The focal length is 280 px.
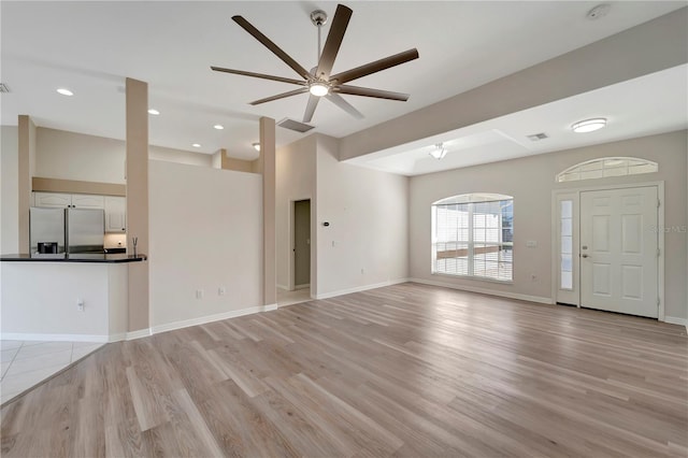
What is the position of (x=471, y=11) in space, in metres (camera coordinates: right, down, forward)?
(1.16, -1.99, 2.52)

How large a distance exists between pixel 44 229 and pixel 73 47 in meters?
3.77

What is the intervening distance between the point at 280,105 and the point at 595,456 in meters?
5.06

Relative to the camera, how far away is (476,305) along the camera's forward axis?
17.0ft

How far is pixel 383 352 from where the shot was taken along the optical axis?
10.6ft

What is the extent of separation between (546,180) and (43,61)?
7983mm

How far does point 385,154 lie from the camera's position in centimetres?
552

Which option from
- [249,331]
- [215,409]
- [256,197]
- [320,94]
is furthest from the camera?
[256,197]

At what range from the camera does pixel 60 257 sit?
3.45 m

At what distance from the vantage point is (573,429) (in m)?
1.96

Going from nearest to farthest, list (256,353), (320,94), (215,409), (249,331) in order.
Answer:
(215,409)
(320,94)
(256,353)
(249,331)

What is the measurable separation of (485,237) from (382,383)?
5.01m

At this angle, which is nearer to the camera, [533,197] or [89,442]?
[89,442]

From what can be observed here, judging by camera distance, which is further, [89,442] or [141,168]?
[141,168]

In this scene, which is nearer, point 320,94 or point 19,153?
point 320,94

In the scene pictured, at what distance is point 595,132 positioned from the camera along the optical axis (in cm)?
436

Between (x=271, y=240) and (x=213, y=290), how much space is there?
49.0 inches

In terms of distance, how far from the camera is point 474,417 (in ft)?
6.81

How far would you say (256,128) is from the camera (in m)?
5.49

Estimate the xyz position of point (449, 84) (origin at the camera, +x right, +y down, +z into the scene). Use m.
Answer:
(1.44, -1.97, 3.77)

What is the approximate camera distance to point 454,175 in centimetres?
680

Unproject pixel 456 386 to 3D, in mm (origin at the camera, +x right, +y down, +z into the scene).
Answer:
(1013, 1420, 2488)

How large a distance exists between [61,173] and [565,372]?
8700 mm
